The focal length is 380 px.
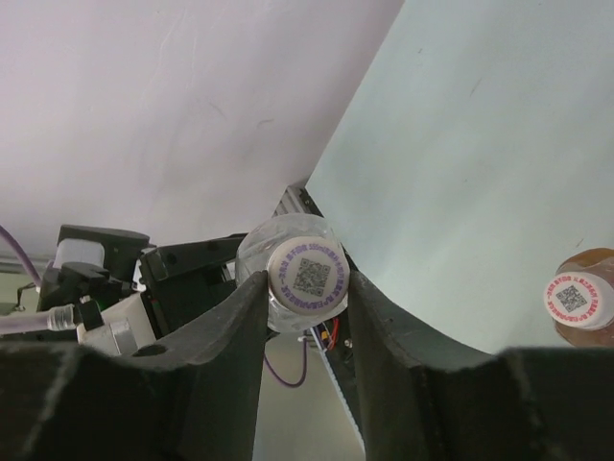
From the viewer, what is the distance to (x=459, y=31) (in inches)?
20.58

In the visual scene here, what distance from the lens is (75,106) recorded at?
1.984 ft

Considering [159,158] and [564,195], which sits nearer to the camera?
[564,195]

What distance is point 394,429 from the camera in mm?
69

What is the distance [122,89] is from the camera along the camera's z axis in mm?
615

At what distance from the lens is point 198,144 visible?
71.9cm

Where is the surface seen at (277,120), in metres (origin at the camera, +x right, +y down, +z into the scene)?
(-0.067, -0.223, 0.743)

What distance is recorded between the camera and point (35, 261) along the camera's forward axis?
28.58 inches

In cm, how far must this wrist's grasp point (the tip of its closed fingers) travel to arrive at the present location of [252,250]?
13.6

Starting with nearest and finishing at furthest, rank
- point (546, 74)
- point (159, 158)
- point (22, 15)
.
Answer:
point (546, 74), point (22, 15), point (159, 158)

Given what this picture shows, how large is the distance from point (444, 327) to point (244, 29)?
0.557 metres

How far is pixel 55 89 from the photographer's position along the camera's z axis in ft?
1.910

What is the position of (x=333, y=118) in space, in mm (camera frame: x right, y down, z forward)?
(46, -239, 783)

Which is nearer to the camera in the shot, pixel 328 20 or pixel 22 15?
pixel 22 15

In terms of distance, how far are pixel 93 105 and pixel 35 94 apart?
7.8 centimetres

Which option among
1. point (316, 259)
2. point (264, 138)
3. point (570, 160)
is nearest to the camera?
point (316, 259)

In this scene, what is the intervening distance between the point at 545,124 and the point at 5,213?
857mm

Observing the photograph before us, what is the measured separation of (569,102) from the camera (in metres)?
0.389

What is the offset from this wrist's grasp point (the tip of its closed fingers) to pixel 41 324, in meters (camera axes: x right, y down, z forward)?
(-0.175, 0.043, 0.093)

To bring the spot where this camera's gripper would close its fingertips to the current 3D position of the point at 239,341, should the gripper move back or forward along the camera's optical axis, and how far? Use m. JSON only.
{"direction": "back", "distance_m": 0.063}

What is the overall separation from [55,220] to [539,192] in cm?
80.1

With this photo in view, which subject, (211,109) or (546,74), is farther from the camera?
(211,109)

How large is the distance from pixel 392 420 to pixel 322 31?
716 mm

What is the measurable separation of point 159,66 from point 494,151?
0.528m

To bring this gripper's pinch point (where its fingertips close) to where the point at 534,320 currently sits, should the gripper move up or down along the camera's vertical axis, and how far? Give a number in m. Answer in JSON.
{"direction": "down", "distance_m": 0.073}

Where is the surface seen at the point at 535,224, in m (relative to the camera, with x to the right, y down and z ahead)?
(0.240, -0.009, 0.398)

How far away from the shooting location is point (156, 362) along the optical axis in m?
0.064
